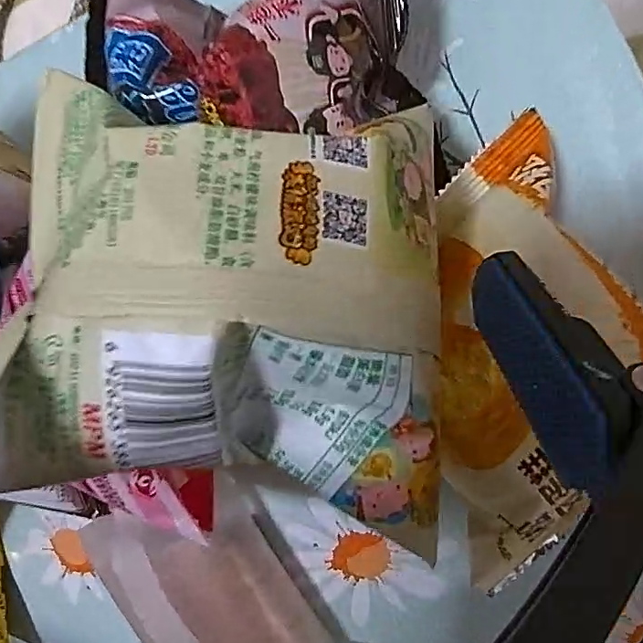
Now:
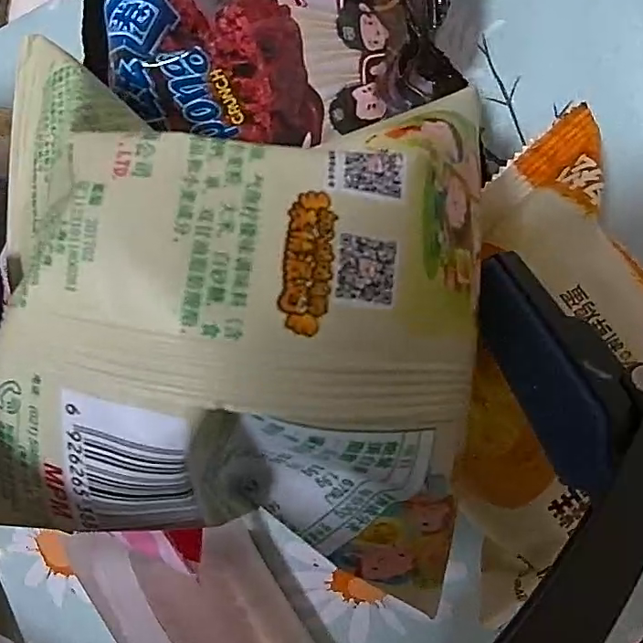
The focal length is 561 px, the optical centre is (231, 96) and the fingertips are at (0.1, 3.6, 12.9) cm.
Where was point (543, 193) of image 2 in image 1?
[498, 190]
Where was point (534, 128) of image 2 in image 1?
[492, 134]
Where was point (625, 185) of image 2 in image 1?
[574, 181]
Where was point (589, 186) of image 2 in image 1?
[538, 182]
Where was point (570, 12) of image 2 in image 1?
[524, 28]
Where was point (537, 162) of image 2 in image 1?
[493, 163]
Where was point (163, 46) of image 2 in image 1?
[159, 80]
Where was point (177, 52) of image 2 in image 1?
[171, 85]
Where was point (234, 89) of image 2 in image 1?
[221, 114]
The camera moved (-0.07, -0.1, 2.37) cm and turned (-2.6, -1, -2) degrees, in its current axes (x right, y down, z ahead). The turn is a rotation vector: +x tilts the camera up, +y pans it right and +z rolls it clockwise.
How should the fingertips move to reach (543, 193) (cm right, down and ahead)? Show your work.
Match in image 1: (498, 190)
Lens distortion: too large to triangulate
Depth ≈ 12.8 cm
Right of the camera ≈ 8.1 cm
Down from the camera ≈ 2.5 cm
From the fingertips = (right, down, depth) − fingertips = (8.1, 2.5, 12.8) − (0.1, 3.6, 12.9) = (8.0, -1.1, -0.1) cm
Between the fingers? no
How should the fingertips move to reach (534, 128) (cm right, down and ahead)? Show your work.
Match in image 1: (492, 134)
Lens distortion: too large to triangulate
Depth ≈ 16.8 cm
Right of the camera ≈ 10.2 cm
Down from the camera ≈ 1.1 cm
From the fingertips = (right, down, depth) − fingertips = (10.2, 1.1, 16.8) − (0.1, 3.6, 12.9) = (10.1, -2.5, 3.9) cm
Between the fingers? no
